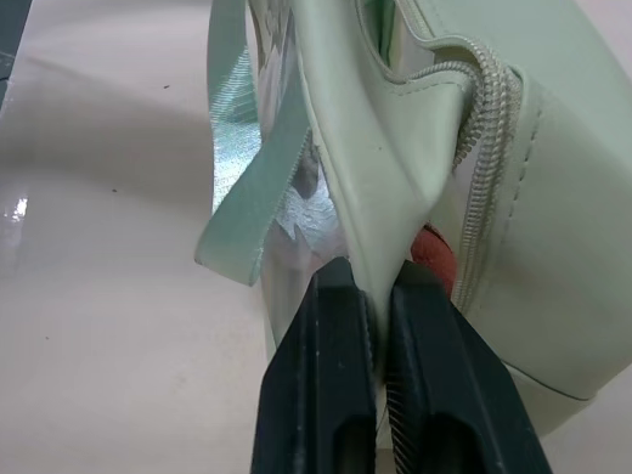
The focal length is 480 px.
In terms of distance to the camera, between the point at (370, 184) and the point at (40, 323) the larger belongs to the point at (40, 323).
The point at (312, 57) sits 9.2 centimetres from the camera.
In camera coordinates, the point at (46, 309) has a depth of 22.4 centimetres.
